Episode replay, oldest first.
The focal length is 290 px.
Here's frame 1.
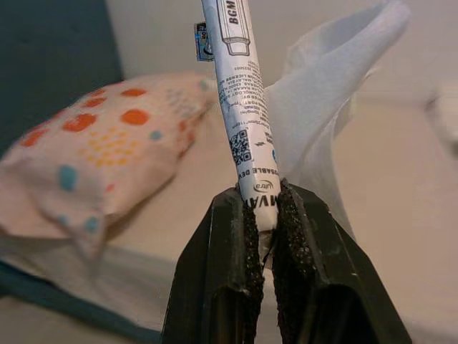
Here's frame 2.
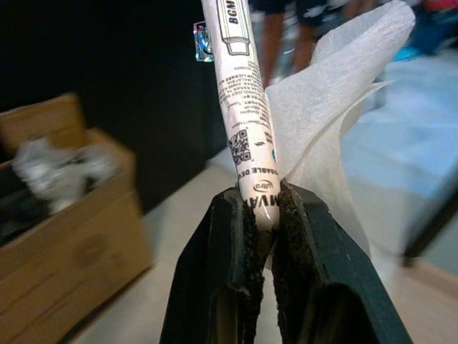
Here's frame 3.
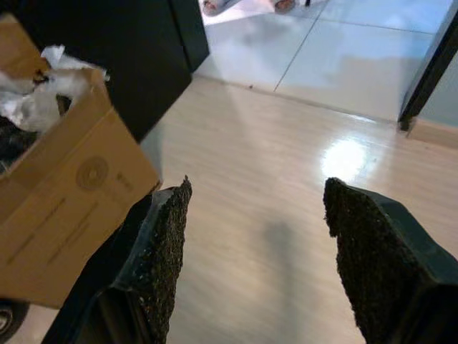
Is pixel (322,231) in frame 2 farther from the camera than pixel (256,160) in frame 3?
No
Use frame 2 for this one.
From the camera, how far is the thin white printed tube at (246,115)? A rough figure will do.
Approx. 4 in
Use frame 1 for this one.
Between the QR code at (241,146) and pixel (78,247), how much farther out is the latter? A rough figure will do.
Approx. 17 in
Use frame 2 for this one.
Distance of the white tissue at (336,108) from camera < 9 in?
Yes
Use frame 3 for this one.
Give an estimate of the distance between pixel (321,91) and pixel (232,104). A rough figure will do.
Approx. 11 in
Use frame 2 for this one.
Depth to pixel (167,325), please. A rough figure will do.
Approx. 2 in
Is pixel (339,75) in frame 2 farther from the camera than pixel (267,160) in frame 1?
Yes
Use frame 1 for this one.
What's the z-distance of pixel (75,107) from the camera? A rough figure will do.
Approx. 27 in
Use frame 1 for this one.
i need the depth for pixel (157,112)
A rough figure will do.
Approx. 28 in
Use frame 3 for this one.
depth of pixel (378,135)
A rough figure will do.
Approx. 33 in
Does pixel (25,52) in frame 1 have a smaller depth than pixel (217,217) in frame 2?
No
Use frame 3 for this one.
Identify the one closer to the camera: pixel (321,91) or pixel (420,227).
Pixel (420,227)
